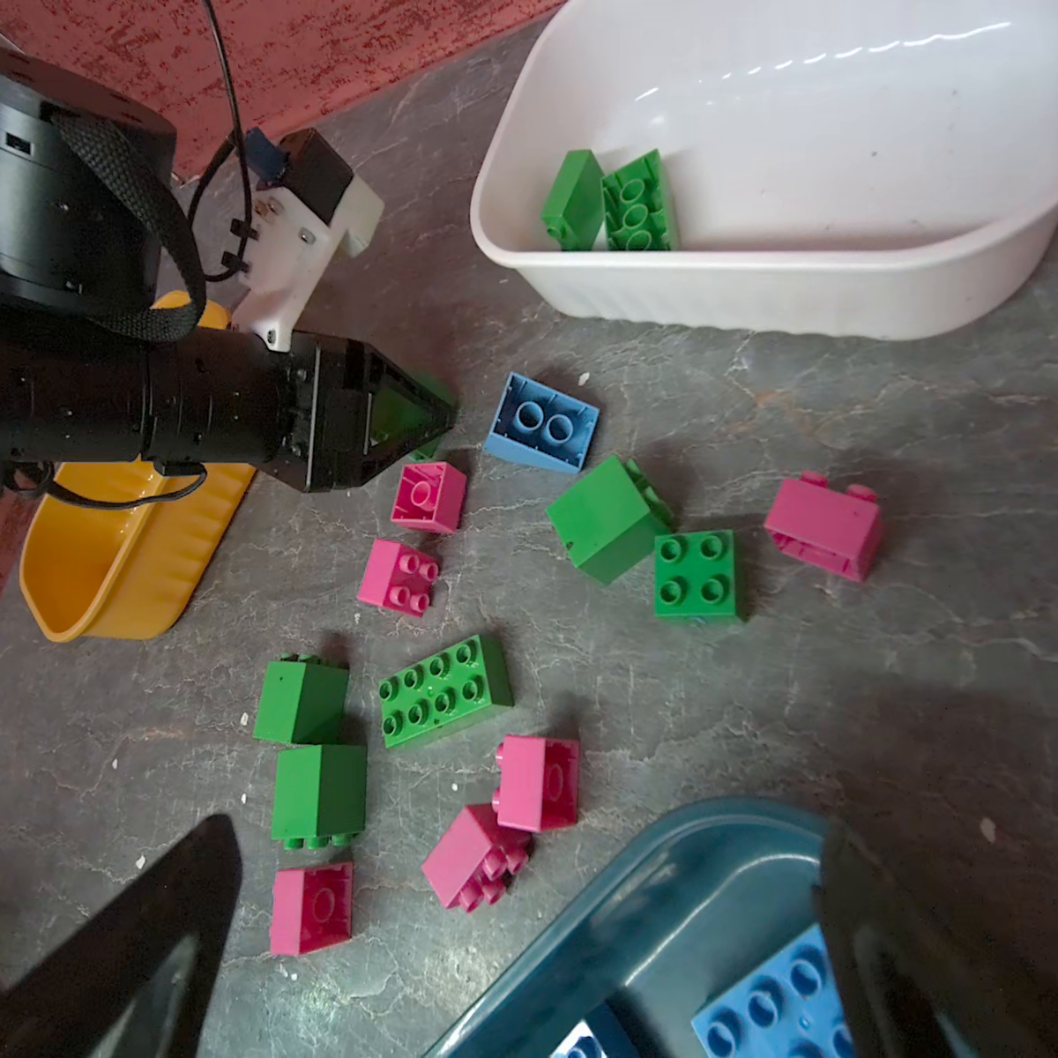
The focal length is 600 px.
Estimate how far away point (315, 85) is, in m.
0.585
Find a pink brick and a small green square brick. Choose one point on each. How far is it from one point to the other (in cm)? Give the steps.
Pink brick: pixel (480, 853), depth ≈ 23.2 cm
Small green square brick: pixel (321, 773), depth ≈ 28.7 cm
Gap across the image ≈ 8.1 cm
Depth gap = 28.7 − 23.2 = 5.5 cm
Total distance = √(gap across the image² + depth gap²) = √(8.1² + 5.5²) = 9.8 cm
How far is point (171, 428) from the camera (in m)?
0.239
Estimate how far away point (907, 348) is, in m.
0.235
